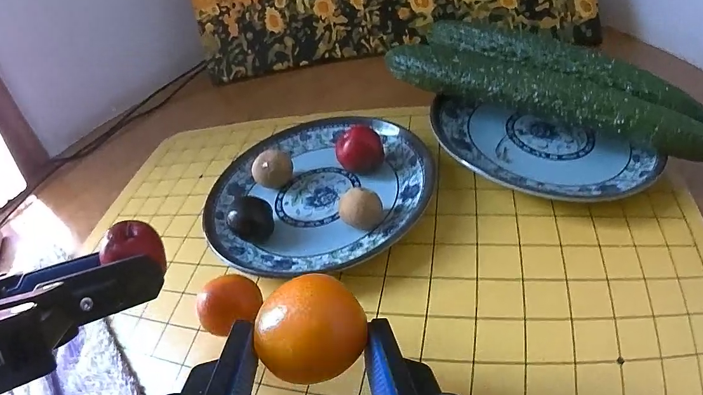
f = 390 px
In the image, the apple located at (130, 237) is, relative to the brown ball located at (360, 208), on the left.
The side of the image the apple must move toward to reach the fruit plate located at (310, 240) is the right.
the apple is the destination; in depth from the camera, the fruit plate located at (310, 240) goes closer
